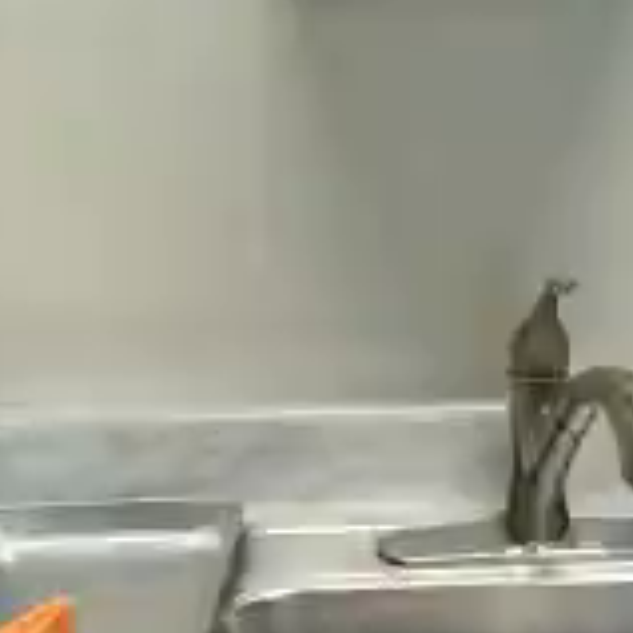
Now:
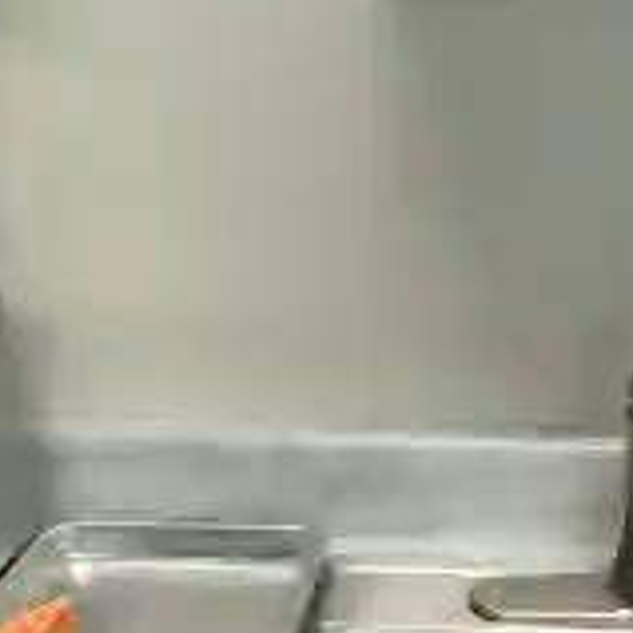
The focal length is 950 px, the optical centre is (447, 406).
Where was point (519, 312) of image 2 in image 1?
[409, 290]
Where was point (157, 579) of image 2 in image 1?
[87, 551]
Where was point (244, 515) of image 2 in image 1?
[162, 488]
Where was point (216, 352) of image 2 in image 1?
[127, 338]
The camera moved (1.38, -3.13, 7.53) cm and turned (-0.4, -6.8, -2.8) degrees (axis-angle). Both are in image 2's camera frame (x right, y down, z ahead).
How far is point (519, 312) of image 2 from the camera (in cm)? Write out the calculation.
Match in image 1: (409, 290)
Lens distortion: small
Without the rotation = (409, 290) rotated by (0.4, 6.8, 2.8) degrees = (528, 284)
Shift in y = 284 - 312 = -28 px
Pixels from centre = 284 - 406 = -122 px
Depth = (focal length * move down - pixels from centre * move ahead) / shift = (950 * (-3.13) - (-122) * 7.53) / (-28) = (-2973.5 - (-918.66)) / (-28) = -2054.84 / (-28) = 73.4 cm
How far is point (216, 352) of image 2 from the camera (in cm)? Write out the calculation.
Match in image 1: (127, 338)
Lens distortion: small
Without the rotation = (127, 338) rotated by (0.4, 6.8, 2.8) degrees = (252, 321)
Shift in x = 252 - 216 = 36 px
Pixels from centre = 252 - 447 = -195 px
Depth = (focal length * move right - pixels from centre * move ahead) / shift = (950 * 1.38 - (-195) * 7.53) / 36 = (1311 - (-1468.35)) / 36 = 2779.35 / 36 = 77.2 cm
